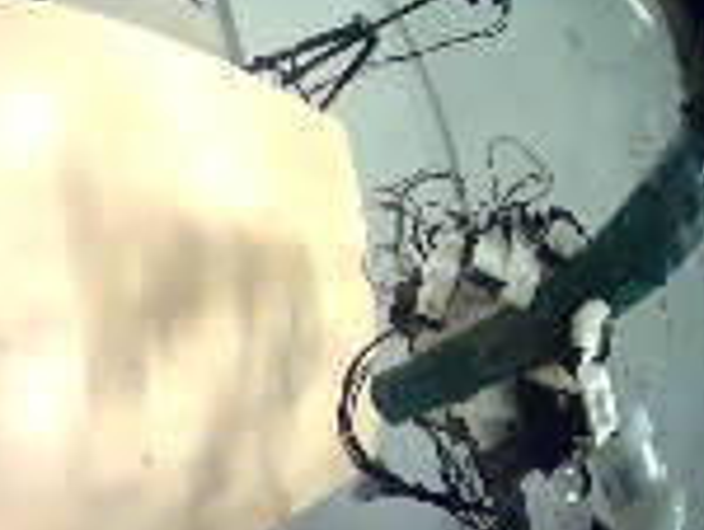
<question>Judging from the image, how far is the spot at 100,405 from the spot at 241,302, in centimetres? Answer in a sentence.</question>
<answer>The spot at 100,405 and the spot at 241,302 sit about 24.7 centimeters from each other.</answer>
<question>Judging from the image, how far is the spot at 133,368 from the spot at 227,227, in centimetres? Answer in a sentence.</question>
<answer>The spot at 133,368 and the spot at 227,227 sit about 24.2 centimeters from each other.</answer>
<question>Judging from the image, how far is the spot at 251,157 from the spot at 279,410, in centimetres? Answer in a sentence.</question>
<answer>The spot at 251,157 and the spot at 279,410 sit about 40.2 centimeters from each other.</answer>
